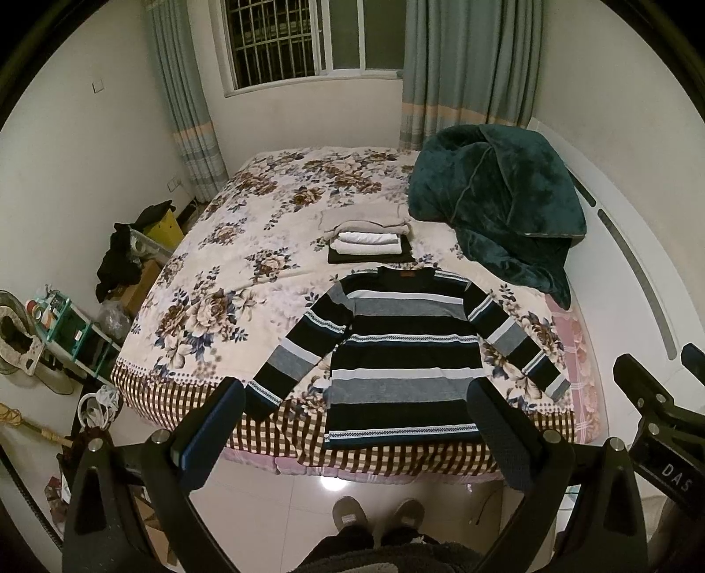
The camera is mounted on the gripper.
Measured from the camera, the glossy floor at (333,483) is 95.7 cm away.
The range from the camera to the bed at (212,282) is 94.0 cm.
The camera sees the spot at (214,215) at a depth of 123.2 cm.
